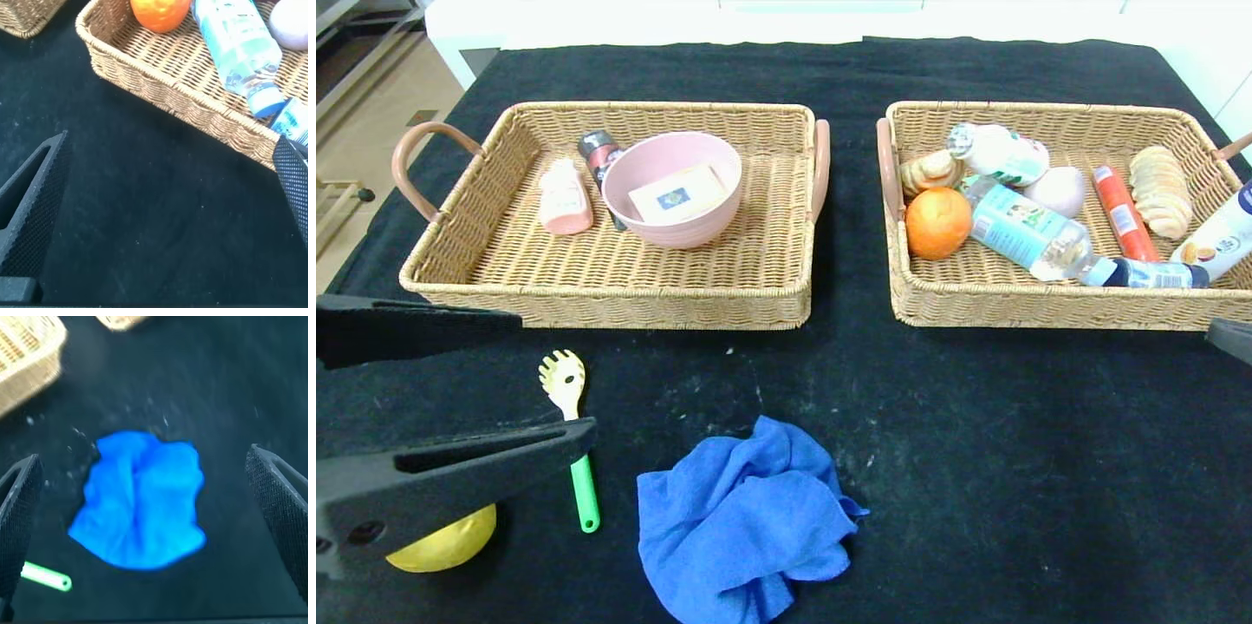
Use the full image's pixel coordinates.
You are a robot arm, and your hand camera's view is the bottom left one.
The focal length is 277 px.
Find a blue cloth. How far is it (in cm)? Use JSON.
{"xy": [139, 501], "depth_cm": 29.4}
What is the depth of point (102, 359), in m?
0.380
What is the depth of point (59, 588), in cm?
28.7
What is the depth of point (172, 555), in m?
0.298
